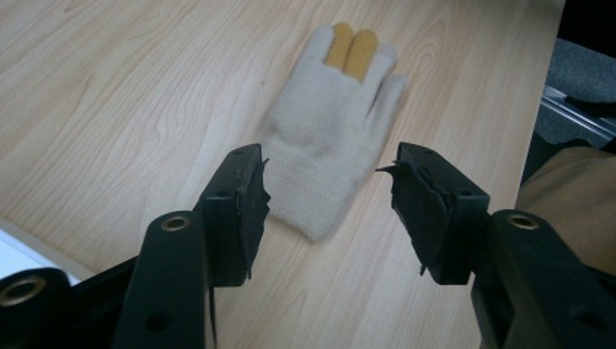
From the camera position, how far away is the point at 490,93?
0.297 m

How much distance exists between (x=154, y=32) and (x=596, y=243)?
15.83 inches

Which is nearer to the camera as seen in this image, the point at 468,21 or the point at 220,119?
the point at 220,119

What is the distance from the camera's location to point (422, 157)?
98 mm

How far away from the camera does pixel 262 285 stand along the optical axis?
0.698 ft

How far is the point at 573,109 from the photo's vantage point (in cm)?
101.1

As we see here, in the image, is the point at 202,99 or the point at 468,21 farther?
the point at 468,21

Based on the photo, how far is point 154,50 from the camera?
26.9cm

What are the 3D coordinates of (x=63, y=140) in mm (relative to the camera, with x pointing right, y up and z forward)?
(-181, 25, 231)

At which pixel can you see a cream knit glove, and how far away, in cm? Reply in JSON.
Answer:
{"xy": [330, 137], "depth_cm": 24.1}

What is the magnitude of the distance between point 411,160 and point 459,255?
0.104 feet

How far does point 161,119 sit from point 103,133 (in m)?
0.043

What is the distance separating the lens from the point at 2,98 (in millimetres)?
237

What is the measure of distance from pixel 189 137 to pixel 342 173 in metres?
0.121

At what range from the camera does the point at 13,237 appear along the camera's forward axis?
7.98 inches

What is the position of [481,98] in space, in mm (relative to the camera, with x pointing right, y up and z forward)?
(162, 72, 294)

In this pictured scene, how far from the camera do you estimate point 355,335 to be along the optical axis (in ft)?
0.686

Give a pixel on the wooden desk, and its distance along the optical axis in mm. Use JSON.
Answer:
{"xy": [124, 93], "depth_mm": 251}

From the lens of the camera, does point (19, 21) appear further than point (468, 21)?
No
